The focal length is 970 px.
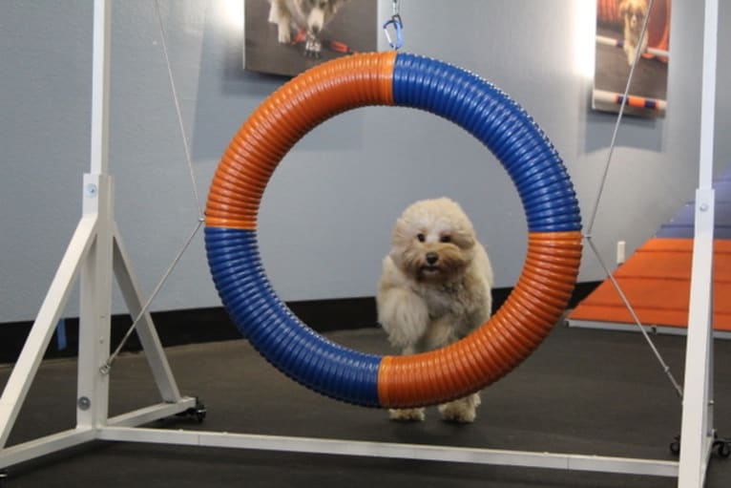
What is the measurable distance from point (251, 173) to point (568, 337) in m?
3.09

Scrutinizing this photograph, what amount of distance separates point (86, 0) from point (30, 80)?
1.38 feet

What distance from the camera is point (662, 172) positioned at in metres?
7.40

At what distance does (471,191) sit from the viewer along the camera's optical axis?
5699mm

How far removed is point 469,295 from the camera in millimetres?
2850

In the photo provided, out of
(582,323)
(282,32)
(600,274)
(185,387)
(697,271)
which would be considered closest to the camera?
(697,271)

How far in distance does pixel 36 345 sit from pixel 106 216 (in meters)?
0.43

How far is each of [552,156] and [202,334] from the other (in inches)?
102

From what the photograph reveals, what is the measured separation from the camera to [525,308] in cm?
220

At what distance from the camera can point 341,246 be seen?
5.06 m

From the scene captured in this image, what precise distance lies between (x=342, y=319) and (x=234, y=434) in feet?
8.90

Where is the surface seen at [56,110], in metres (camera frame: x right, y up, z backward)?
(-1.22, 0.53, -3.84)

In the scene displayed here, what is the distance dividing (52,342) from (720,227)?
4.10 metres

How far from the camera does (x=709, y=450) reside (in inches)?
96.2

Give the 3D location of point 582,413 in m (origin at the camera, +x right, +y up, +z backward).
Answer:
(0.69, -0.54, -3.09)

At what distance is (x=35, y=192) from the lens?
380 centimetres

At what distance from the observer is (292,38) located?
459 centimetres

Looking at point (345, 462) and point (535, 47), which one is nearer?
point (345, 462)

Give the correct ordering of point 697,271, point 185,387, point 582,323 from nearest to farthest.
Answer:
point 697,271
point 185,387
point 582,323

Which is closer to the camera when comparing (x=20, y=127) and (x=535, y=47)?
(x=20, y=127)

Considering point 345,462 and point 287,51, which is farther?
point 287,51

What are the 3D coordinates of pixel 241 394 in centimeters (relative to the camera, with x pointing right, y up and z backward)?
(-42, -51, -328)

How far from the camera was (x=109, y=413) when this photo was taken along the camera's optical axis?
2941mm
